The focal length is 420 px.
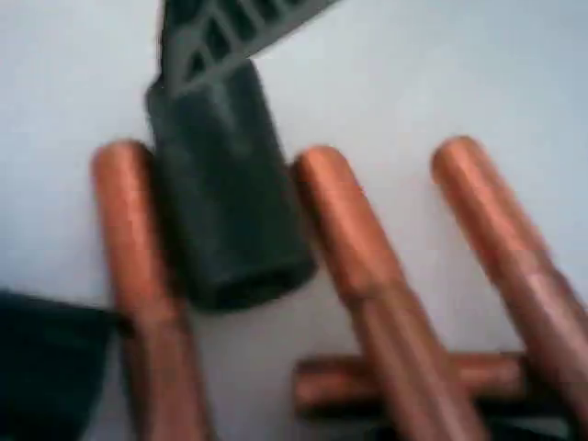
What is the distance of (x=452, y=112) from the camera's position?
0.510ft

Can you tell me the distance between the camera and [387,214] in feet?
0.545

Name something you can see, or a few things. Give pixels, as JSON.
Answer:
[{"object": "sleeve", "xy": [229, 210]}]

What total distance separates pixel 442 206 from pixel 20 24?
167 millimetres

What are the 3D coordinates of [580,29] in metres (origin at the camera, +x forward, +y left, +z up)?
(0.146, -0.103, 0.065)

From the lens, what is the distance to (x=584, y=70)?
5.89 inches

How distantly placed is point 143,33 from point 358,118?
81 mm

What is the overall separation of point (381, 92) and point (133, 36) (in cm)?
8.9

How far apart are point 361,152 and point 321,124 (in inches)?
0.74

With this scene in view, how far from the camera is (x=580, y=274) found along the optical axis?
0.177 m

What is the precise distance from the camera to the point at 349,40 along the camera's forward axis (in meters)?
0.148

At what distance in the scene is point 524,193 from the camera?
0.542ft

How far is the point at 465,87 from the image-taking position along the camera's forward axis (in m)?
0.153

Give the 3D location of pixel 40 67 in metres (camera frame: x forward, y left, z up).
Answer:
(0.147, 0.087, 0.051)

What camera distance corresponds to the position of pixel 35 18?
5.59 inches
